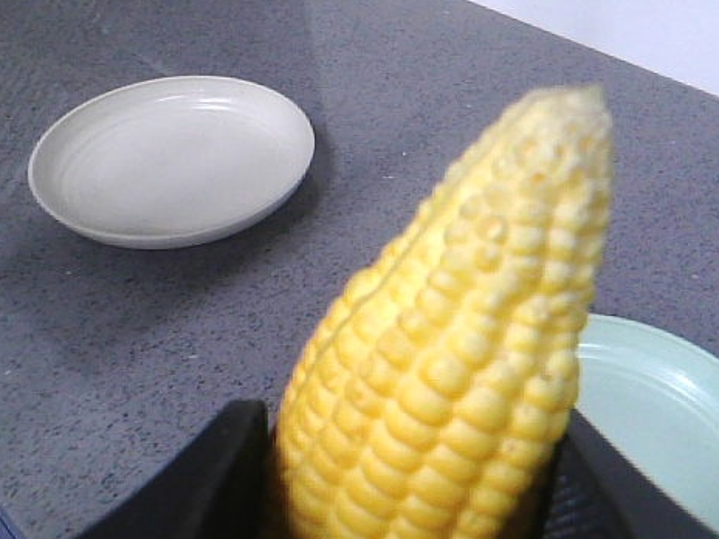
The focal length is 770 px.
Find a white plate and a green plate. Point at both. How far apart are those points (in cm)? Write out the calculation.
White plate: pixel (169, 158), depth: about 59.6 cm
Green plate: pixel (682, 445), depth: about 39.3 cm
Gap in the image plane: about 36.8 cm
Depth gap = 59.6 - 39.3 = 20.3 cm
Distance = sqrt(gap in the image plane^2 + depth gap^2) = sqrt(36.8^2 + 20.3^2) = 42.0 cm
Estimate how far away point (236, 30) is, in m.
0.752
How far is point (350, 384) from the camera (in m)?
0.097
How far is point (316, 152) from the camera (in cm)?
61.2
